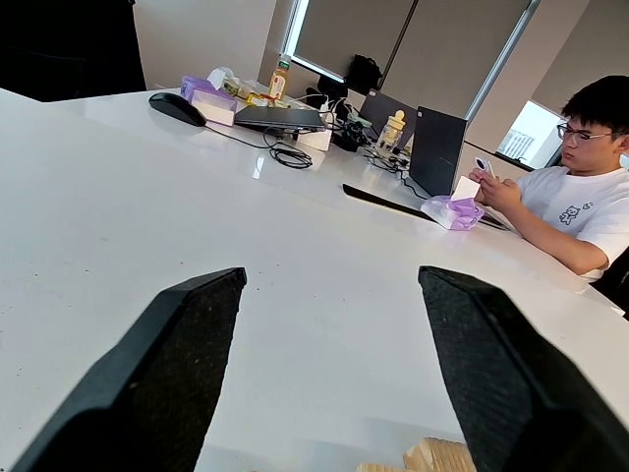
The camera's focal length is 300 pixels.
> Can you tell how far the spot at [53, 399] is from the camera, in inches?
5
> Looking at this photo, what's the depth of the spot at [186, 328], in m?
0.06
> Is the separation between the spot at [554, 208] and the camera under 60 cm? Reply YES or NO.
NO.
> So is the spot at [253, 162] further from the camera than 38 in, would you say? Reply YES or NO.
NO.
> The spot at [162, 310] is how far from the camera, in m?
0.06
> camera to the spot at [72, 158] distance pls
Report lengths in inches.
12
